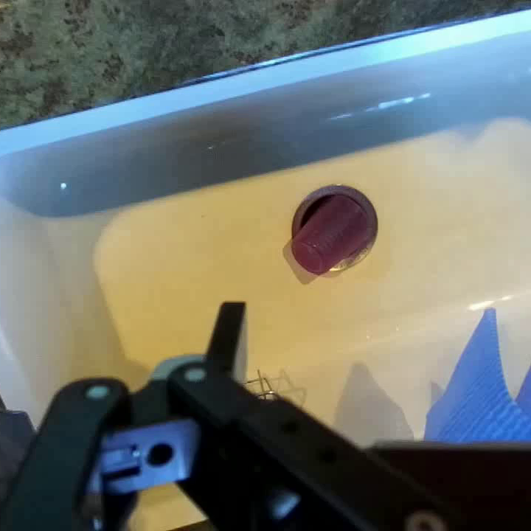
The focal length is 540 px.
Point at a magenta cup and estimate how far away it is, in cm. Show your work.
Position in the image: (335, 233)
Endpoints: (300, 265), (360, 205)
Size in the image = √((360 - 300)² + (265 - 205)²) = 85 px
True size ≈ 10.5 cm
Depth = focal length × true size / size in the image = 540 × 10.5 / 85 = 66.7 cm
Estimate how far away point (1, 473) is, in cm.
45.2
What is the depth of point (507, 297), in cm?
75.9
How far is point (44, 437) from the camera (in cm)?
9.5
